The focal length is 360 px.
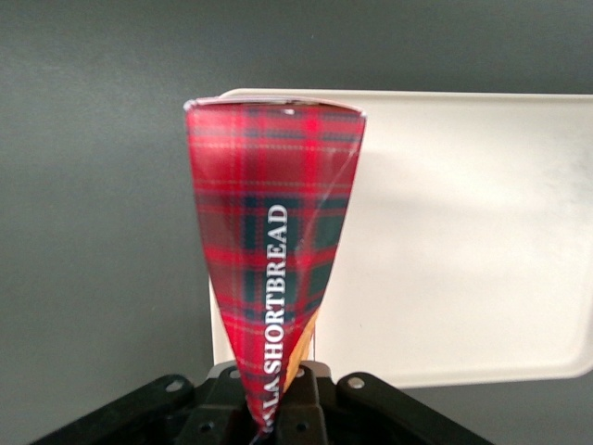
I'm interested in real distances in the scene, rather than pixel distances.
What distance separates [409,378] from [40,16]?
42.9 centimetres

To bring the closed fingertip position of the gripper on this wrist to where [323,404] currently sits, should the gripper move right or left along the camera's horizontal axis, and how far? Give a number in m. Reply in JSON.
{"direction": "right", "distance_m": 0.019}

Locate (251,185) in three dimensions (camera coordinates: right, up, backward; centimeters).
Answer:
(-1.0, 0.9, -7.9)

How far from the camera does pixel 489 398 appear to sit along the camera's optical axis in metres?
0.364

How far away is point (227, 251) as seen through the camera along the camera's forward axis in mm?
83

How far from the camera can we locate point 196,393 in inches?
4.41

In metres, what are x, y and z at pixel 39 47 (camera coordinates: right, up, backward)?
(-0.191, 0.132, -0.264)

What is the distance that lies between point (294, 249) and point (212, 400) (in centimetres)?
5.1

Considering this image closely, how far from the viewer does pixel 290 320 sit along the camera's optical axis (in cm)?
8.8

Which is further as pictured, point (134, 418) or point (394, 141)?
point (394, 141)

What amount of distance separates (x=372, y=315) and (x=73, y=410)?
0.288 meters

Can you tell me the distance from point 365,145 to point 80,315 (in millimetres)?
285

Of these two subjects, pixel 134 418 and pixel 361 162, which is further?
pixel 361 162

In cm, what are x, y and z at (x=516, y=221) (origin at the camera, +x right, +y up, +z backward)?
(19.8, 0.6, -32.5)

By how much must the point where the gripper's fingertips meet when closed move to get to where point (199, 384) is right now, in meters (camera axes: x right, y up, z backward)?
(-0.080, -0.093, -0.169)

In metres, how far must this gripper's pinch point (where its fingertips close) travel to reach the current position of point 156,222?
0.180

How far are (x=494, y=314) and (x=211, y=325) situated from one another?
266mm

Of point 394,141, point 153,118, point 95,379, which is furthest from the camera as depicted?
point 95,379

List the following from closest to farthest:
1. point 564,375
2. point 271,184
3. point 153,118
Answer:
point 271,184, point 153,118, point 564,375

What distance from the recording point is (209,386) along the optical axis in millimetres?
115

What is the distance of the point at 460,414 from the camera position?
365mm

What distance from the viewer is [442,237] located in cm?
32.2

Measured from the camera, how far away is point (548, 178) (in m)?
0.320

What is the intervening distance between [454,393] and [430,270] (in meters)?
0.136

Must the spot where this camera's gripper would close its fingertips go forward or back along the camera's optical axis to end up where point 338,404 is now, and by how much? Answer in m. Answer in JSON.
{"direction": "back", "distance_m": 0.056}

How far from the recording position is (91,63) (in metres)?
0.269

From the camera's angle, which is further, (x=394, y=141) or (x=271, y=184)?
(x=394, y=141)
